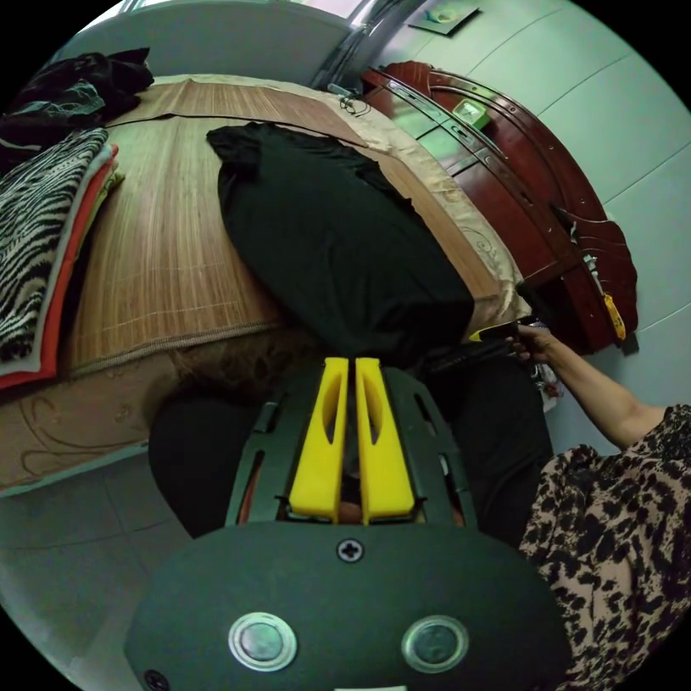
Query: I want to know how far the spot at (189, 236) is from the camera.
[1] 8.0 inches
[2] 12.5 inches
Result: [2] 12.5 inches
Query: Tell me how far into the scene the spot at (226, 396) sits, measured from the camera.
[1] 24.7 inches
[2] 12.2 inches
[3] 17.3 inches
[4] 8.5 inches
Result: [2] 12.2 inches
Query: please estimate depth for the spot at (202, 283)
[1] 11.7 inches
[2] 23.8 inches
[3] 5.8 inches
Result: [1] 11.7 inches
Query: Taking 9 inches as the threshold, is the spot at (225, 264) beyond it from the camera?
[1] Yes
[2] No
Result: [1] Yes
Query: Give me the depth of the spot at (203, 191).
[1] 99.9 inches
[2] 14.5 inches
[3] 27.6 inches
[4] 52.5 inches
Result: [2] 14.5 inches
